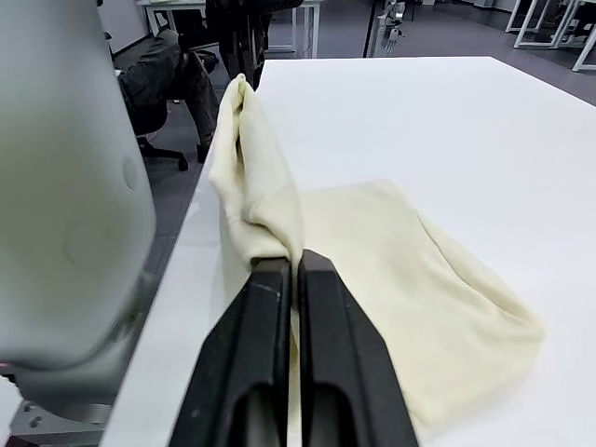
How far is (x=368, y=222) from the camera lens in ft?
0.91

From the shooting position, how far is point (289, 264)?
0.275ft

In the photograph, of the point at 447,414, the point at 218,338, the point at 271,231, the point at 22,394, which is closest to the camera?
the point at 218,338

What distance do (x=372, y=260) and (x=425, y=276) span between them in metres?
0.04

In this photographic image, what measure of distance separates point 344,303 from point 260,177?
0.06m

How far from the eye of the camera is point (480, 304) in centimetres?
20.1

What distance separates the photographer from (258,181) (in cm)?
10.5

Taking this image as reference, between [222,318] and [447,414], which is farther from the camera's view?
[447,414]

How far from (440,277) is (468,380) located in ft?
0.25

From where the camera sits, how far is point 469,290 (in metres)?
0.21

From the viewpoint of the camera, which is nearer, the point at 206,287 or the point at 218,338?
the point at 218,338

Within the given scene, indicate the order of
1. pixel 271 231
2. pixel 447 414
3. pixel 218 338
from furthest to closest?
1. pixel 447 414
2. pixel 271 231
3. pixel 218 338

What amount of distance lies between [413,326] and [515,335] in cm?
6.7

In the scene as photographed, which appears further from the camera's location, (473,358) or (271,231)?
(473,358)

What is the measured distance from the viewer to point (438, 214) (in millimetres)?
302

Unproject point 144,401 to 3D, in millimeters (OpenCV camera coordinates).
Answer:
(-94, 99, 175)

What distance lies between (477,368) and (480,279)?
2.84 inches

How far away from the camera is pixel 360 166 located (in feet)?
1.24

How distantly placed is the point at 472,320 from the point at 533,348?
0.04m

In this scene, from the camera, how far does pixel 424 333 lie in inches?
7.40

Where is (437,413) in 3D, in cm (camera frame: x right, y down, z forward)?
(7.8, 9.7, 15.9)

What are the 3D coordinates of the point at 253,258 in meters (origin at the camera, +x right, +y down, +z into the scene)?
(-0.013, 0.005, 0.086)

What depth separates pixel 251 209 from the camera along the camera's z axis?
0.09 m
